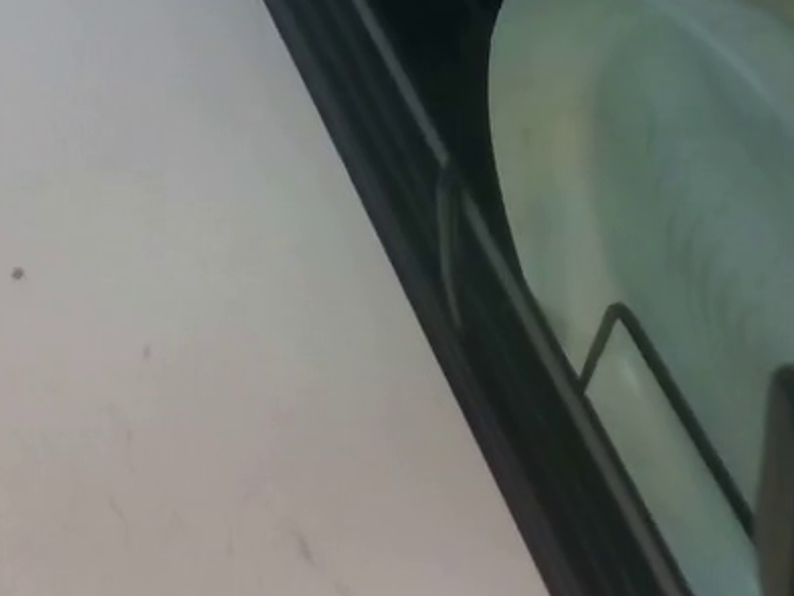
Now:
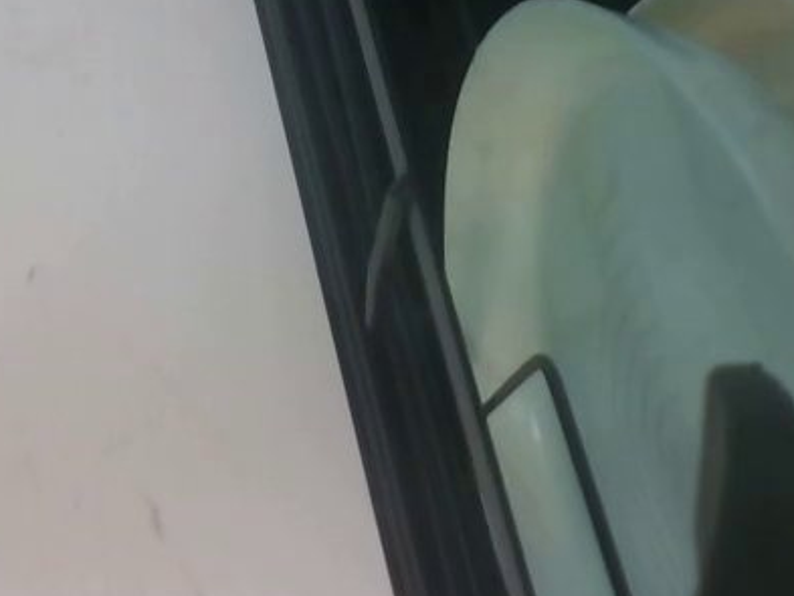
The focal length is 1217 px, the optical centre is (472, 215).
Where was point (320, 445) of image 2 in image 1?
[440, 452]
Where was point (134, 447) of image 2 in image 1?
[270, 488]
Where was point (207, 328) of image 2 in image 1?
[313, 367]
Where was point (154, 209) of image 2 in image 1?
[243, 270]
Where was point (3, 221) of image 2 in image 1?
[111, 310]
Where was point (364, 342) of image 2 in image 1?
[459, 345]
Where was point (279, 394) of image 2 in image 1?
[393, 413]
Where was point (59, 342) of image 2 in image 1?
[183, 407]
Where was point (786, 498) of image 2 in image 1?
on the gripper
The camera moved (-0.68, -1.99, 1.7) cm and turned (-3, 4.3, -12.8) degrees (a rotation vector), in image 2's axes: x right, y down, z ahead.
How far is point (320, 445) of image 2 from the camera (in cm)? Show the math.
Same point in image 1: (440, 452)
Lens distortion: small
Without the rotation = (440, 452) rotated by (3, -4.3, 12.8) degrees = (305, 365)
Shift in y = 365 − 445 = -80 px
Pixels from centre = 365 − 215 = 150 px
Depth = (focal length × move down − pixels from centre × move ahead) / shift = (1217 × (-1.99) − 150 × 1.7) / (-80) = (-2421.83 − 255) / (-80) = -2676.83 / (-80) = 33.5 cm
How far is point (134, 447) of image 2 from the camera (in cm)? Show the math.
Same point in image 1: (270, 488)
Lens distortion: small
Without the rotation = (270, 488) rotated by (3, -4.3, 12.8) degrees = (129, 364)
Shift in y = 364 − 447 = -83 px
Pixels from centre = 364 − 215 = 149 px
Depth = (focal length × move down − pixels from centre × move ahead) / shift = (1217 × (-1.99) − 149 × 1.7) / (-83) = (-2421.83 − 253.3) / (-83) = -2675.13 / (-83) = 32.2 cm
